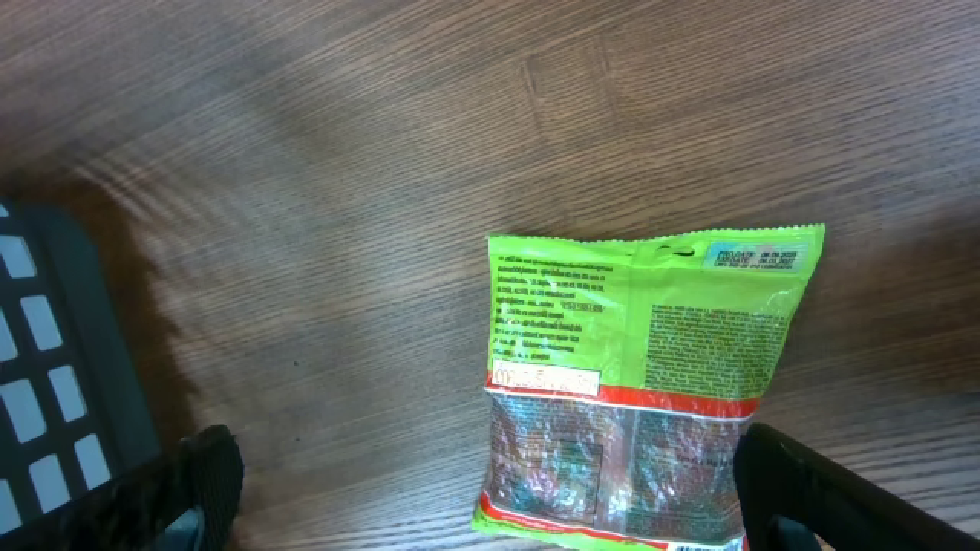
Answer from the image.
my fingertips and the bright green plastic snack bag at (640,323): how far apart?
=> 143 millimeters
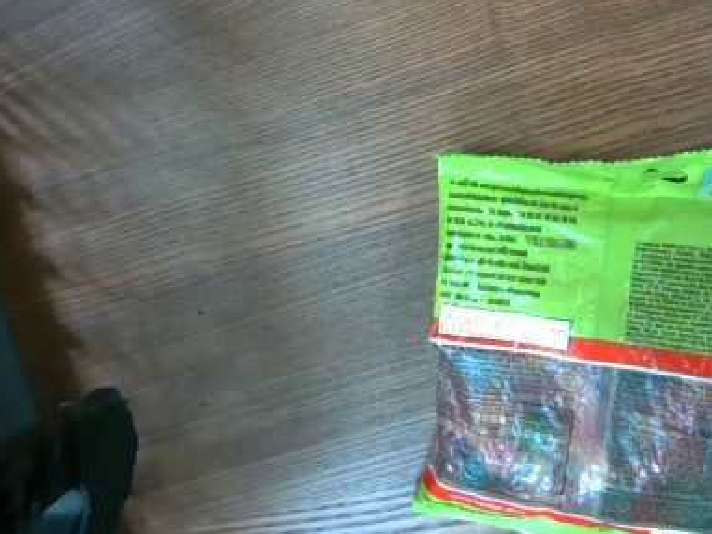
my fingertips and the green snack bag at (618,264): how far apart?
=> 143 millimeters
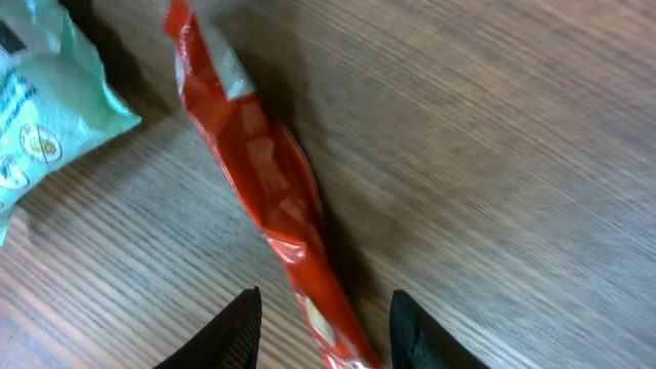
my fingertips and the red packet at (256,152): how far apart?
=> 48 millimeters
